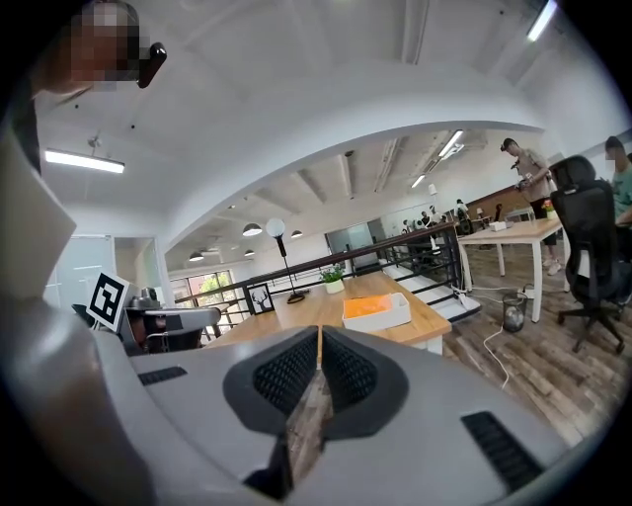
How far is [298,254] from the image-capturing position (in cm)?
714.2

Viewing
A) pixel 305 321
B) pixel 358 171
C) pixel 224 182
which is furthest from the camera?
pixel 358 171

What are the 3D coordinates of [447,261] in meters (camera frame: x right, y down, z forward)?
(1.487, 0.101, 1.385)

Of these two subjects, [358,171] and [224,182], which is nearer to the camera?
[224,182]

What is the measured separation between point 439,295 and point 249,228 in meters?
4.102

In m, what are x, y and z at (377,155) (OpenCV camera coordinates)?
(1.887, -3.041, 4.017)

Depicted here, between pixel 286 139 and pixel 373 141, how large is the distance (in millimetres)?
1081

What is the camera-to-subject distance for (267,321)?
80.1cm

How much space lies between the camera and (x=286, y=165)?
161.8 cm

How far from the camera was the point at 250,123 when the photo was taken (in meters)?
1.750

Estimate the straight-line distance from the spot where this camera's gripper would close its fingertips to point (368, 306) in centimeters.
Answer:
41.0

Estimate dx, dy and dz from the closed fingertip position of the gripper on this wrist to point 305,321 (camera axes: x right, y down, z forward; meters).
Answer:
(-0.050, 0.278, 0.569)

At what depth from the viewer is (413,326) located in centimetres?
38.1

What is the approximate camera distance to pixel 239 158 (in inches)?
71.49

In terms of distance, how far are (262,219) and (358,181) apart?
175.84 inches

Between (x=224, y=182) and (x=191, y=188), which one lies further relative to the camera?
(x=191, y=188)

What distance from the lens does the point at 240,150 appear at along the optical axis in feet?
5.947

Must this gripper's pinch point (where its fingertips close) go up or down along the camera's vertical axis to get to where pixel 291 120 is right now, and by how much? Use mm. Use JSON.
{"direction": "up", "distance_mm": 1838}

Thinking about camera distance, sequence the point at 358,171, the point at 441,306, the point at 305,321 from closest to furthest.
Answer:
the point at 305,321 < the point at 441,306 < the point at 358,171

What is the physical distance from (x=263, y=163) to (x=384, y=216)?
5.716m

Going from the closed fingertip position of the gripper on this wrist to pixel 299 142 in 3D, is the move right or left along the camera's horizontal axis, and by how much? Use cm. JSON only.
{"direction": "left", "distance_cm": 21.0}

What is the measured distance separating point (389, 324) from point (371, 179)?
6.381 metres

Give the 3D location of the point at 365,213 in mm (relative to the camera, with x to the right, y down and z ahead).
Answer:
(2156, -1723, 6368)

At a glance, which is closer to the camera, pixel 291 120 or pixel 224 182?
pixel 291 120

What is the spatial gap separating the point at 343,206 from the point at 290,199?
242.8cm

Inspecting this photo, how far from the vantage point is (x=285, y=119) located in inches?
64.06

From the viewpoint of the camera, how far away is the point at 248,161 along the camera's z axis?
1.771m
